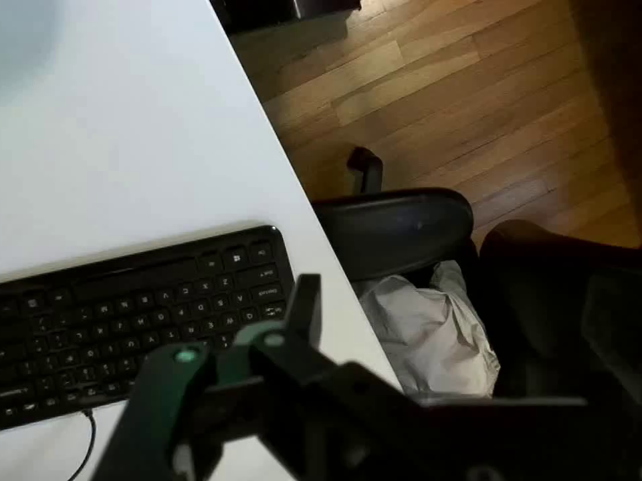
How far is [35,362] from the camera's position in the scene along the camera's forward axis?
48.1 cm

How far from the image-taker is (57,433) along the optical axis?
52.0 cm

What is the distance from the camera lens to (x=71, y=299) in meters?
0.475

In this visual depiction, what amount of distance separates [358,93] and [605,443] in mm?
1191

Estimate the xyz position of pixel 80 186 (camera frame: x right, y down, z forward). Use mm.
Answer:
(-219, -50, 469)

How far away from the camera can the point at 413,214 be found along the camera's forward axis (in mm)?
563

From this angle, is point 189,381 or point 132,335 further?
point 132,335

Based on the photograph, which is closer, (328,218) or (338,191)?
(328,218)

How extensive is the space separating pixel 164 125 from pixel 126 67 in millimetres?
57

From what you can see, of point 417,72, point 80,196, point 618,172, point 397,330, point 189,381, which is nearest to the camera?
point 189,381

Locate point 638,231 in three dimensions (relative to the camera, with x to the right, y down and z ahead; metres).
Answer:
(0.904, -0.026, 1.332)

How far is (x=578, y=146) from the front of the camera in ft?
4.155

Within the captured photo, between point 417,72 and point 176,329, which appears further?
point 417,72

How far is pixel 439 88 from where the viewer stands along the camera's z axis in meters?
1.210

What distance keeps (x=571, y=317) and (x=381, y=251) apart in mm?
259

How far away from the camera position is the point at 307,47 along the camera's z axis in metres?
1.176

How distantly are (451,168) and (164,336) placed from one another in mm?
958

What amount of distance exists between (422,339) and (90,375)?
43.7 cm

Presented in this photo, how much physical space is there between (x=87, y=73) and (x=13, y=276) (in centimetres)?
20.2

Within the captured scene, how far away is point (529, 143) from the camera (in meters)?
1.256

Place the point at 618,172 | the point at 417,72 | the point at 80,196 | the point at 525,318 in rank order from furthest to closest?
the point at 618,172
the point at 417,72
the point at 525,318
the point at 80,196

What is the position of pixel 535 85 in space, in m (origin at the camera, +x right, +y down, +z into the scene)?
(0.550, -0.397, 1.222)

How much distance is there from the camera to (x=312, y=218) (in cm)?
49.0
